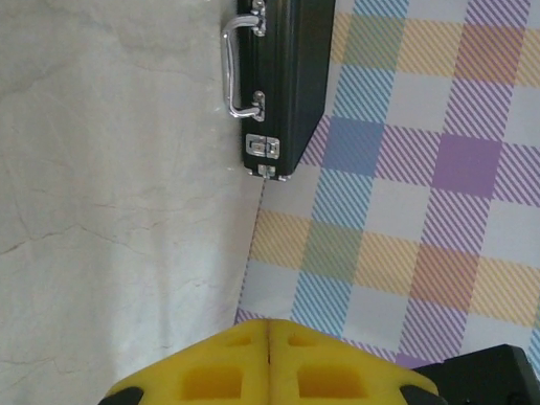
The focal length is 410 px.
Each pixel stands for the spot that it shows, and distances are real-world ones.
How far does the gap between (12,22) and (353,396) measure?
0.206m

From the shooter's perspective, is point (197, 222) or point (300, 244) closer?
point (197, 222)

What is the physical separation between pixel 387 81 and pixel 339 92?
7.9cm

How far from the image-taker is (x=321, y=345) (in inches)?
3.04

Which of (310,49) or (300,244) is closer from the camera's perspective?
(310,49)

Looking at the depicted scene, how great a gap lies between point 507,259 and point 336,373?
0.645 m

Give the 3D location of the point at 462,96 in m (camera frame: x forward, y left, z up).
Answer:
(0.634, -0.299, 0.165)

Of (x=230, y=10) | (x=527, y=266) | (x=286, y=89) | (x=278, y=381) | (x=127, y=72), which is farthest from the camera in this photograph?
(x=527, y=266)

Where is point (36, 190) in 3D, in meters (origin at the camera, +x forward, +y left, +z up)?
(0.216, 0.125, 0.006)

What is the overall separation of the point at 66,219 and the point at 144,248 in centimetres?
10.1

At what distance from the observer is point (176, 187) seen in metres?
0.367

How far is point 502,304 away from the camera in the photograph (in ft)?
2.026

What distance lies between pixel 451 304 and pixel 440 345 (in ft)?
0.220

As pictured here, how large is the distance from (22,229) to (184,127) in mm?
175

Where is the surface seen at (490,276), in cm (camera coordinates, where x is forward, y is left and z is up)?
(62.2, -33.1, -11.1)

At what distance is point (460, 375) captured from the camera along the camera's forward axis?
0.454ft

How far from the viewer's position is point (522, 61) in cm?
61.3

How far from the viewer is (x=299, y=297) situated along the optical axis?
0.688 metres

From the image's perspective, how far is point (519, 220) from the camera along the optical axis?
61.3cm

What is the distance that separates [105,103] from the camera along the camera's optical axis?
253mm

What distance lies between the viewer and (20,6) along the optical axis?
18.2cm

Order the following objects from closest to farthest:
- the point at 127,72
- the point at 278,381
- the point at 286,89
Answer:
1. the point at 278,381
2. the point at 127,72
3. the point at 286,89

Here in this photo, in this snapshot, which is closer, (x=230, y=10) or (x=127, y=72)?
(x=127, y=72)
